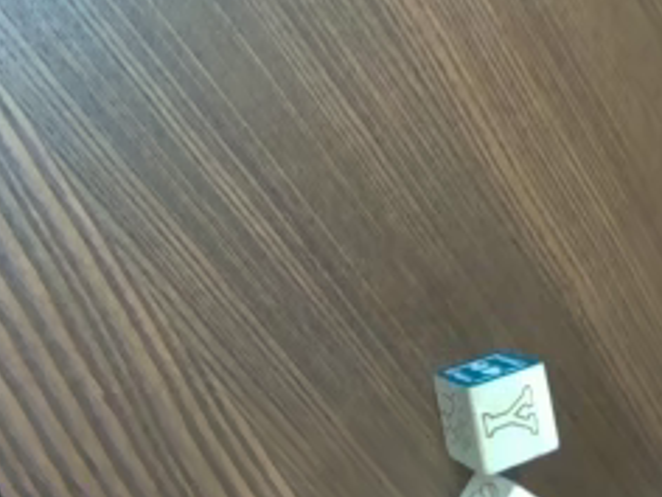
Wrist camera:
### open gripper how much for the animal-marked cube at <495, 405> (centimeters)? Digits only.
3.9

